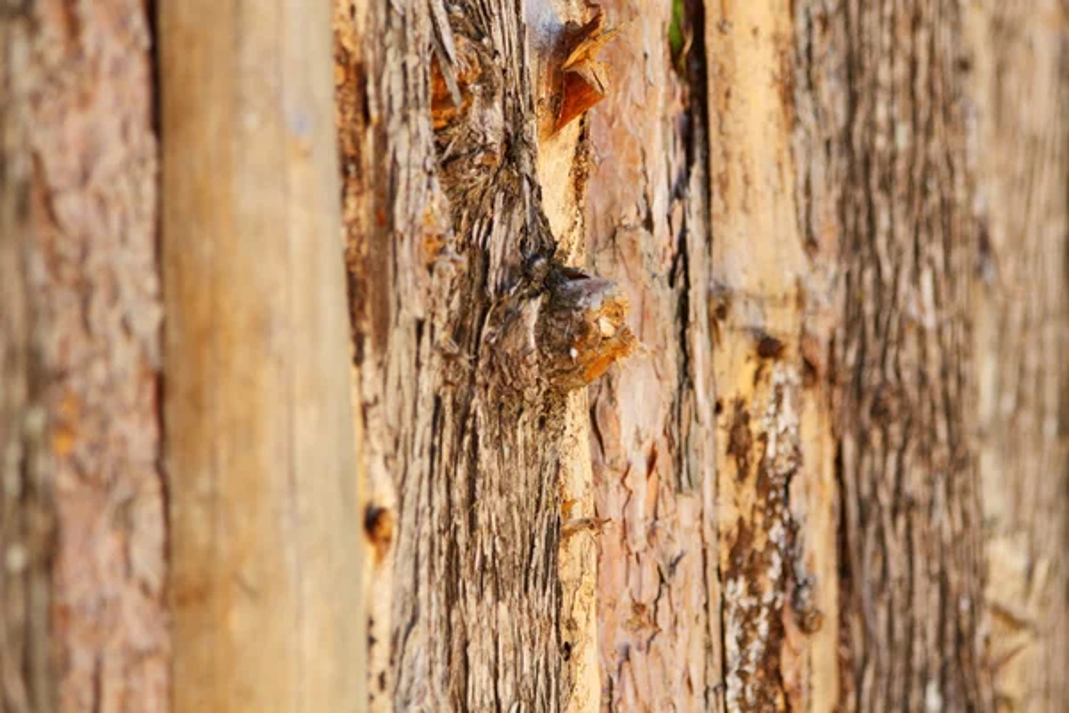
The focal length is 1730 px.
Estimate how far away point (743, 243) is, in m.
0.847
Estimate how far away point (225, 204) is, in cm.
51.9
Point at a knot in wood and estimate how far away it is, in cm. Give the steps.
Pixel: (558, 334)
Opposite edges: (485, 375), (626, 300)
Size in pixels = √((626 - 485)² + (375 - 300)²) = 160 px
Real size ≈ 6.0 cm
Depth = focal length × real size / size in pixels = 1730 × 6.0 / 160 = 64.9 cm
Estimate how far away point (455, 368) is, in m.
0.620
